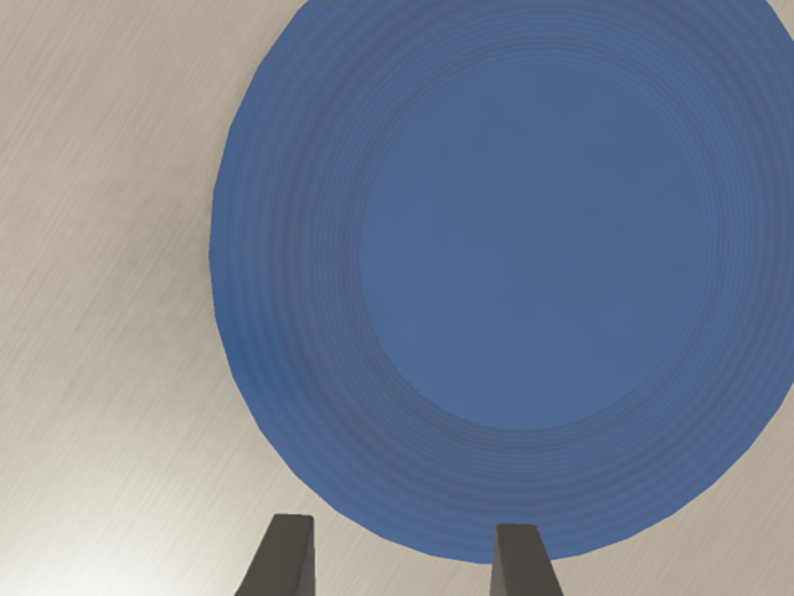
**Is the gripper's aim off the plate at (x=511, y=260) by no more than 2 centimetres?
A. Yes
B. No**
B

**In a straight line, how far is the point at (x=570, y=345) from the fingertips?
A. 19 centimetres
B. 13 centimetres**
B

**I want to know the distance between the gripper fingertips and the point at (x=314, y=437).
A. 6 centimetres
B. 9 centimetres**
B

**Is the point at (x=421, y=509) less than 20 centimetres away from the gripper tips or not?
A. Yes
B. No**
A

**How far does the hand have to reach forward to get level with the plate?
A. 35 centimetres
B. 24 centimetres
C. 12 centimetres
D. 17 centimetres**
C

